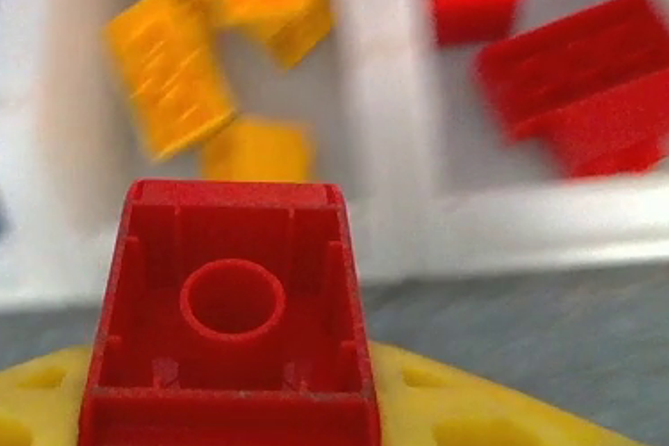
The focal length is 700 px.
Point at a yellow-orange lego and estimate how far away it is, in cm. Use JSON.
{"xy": [181, 99], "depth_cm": 25.6}
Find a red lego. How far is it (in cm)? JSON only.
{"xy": [232, 425], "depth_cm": 7.3}
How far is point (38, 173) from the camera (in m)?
0.221
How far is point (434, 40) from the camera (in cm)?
26.7
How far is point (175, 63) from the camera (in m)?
0.263
